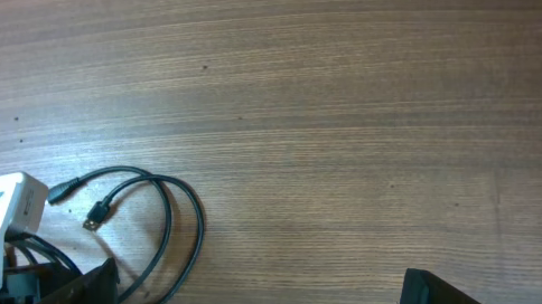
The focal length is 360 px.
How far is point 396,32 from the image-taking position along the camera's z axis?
1.239 feet

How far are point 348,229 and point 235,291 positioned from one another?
0.118 metres

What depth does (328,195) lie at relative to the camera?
0.344 meters

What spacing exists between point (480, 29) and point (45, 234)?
1.618 feet

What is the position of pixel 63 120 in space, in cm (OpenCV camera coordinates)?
(-23.5, -3.6, 40.4)

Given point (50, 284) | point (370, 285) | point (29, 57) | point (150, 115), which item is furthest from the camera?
point (29, 57)

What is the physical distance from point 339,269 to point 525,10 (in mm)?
317

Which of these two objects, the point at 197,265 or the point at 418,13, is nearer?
the point at 197,265

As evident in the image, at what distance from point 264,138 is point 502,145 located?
0.725ft

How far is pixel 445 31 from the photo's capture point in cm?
37.1

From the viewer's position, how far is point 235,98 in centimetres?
38.2

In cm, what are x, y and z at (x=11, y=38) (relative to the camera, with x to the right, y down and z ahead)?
(-32.5, -14.2, 44.5)

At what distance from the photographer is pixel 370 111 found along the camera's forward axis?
36.0cm

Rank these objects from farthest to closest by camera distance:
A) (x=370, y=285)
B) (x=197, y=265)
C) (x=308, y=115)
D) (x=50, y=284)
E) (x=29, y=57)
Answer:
(x=29, y=57), (x=308, y=115), (x=197, y=265), (x=370, y=285), (x=50, y=284)

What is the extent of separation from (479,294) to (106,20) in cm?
48.2

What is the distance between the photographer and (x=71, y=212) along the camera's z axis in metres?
0.374

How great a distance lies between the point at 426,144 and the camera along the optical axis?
344 millimetres

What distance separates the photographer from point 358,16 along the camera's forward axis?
388 mm

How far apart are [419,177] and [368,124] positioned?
0.068 m

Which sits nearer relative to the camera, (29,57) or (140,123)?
(140,123)

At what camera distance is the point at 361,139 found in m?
0.354

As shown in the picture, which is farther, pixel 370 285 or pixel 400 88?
pixel 400 88

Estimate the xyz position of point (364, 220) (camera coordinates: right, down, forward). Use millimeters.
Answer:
(86, 63, 334)
